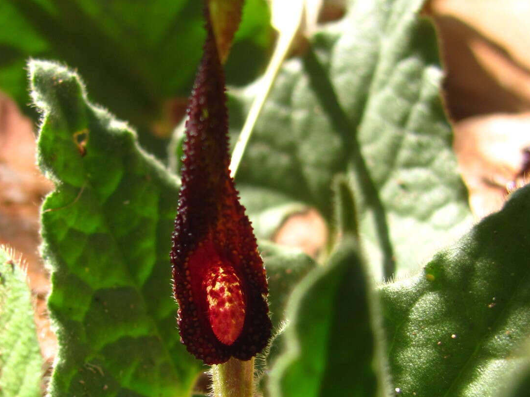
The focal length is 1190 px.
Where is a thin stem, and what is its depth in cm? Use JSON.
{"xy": [266, 84], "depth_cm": 11.3}
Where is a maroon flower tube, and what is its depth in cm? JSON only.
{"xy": [216, 233], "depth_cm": 9.3}
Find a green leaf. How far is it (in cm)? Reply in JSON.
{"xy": [111, 302], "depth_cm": 10.4}
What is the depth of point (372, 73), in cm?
12.2
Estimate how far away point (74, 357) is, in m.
0.100
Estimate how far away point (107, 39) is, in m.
0.138
